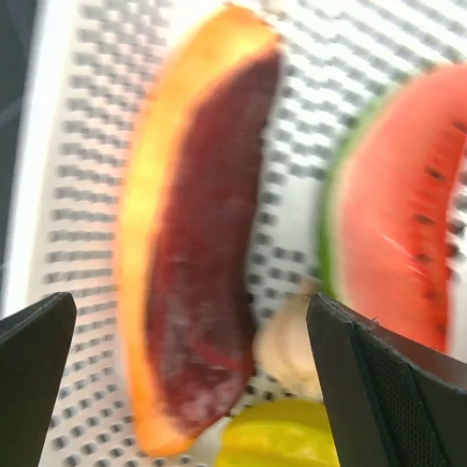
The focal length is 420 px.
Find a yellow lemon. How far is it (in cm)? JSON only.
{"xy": [281, 463], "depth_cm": 20.0}
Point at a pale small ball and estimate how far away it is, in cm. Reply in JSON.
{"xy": [287, 344], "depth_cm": 20.6}
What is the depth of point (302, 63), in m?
0.238
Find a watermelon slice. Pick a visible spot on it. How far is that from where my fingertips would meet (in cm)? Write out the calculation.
Where the fingertips would meet: at (189, 307), depth ≈ 14.9 cm
Watermelon slice: at (410, 205), depth ≈ 19.0 cm
Forward = object depth - fingertip depth = 19.0 - 14.9 = 4.1 cm
Right of the fingertips ≈ 10.0 cm
Down from the fingertips ≈ -4.1 cm
Straight-line distance = sqrt(forward^2 + right^2 + down^2) = sqrt(4.1^2 + 10.0^2 + (-4.1)^2) = 11.6 cm
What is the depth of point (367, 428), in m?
0.100
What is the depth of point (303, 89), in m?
0.238
